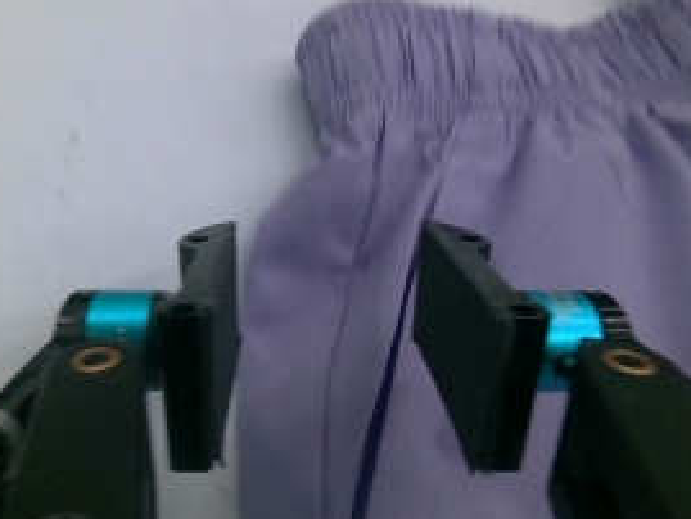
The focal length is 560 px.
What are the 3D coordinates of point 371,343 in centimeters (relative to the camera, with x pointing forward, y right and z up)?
(11.6, 0.5, -1.7)

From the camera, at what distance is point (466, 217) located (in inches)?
5.87

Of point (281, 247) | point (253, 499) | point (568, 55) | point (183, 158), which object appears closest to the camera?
point (253, 499)

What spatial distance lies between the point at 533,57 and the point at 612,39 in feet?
0.13

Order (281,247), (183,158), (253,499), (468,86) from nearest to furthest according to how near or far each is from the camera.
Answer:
(253,499) < (281,247) < (183,158) < (468,86)

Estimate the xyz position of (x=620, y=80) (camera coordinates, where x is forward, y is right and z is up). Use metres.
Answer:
(0.198, 0.091, 0.060)

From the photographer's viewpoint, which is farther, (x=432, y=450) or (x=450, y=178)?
(x=450, y=178)

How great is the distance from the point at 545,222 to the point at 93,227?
117mm

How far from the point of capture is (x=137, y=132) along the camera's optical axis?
0.14 metres

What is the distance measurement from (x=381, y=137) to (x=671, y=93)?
11.3 centimetres

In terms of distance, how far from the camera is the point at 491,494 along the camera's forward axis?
0.352 ft

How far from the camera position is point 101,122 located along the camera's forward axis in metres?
0.14

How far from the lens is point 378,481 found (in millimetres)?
102

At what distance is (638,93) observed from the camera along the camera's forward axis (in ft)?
0.65

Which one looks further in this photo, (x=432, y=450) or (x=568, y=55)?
(x=568, y=55)

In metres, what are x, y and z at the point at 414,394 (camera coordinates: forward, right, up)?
(0.111, 0.013, -0.026)

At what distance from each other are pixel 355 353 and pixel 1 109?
0.11 metres

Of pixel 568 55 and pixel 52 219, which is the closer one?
pixel 52 219

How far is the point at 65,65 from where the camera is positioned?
0.493 ft

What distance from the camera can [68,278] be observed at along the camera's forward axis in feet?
0.40

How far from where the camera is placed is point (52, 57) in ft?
0.49

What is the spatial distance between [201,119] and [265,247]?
0.168 ft

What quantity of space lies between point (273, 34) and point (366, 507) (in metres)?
0.14
